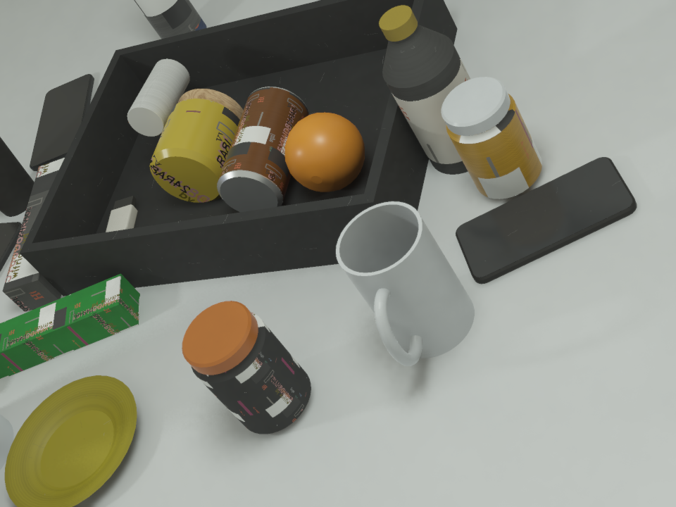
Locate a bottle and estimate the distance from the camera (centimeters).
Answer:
[423, 82], 94.9 centimeters

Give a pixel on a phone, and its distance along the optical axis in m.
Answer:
[60, 120], 1.393 m

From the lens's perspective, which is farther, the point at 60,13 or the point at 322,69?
the point at 60,13

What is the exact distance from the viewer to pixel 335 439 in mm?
900

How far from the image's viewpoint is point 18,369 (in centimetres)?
112.7

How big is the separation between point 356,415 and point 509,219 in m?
0.213

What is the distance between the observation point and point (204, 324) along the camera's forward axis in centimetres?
89.1

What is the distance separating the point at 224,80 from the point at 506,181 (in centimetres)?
44.9

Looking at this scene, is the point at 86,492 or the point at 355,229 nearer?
the point at 355,229

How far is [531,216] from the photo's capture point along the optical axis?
3.101 feet

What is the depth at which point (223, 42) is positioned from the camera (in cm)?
123.8

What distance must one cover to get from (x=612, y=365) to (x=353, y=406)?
213mm

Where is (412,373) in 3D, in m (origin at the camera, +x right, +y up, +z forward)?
(0.060, -0.098, 0.907)

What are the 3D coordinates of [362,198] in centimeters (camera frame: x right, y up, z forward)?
(2.1, 4.6, 95.1)

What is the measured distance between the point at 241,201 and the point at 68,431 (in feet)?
0.895

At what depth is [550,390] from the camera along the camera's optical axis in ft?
2.753

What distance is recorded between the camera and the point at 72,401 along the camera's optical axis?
1.053 metres

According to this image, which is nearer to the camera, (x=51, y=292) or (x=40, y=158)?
(x=51, y=292)

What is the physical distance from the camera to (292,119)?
111.5 centimetres
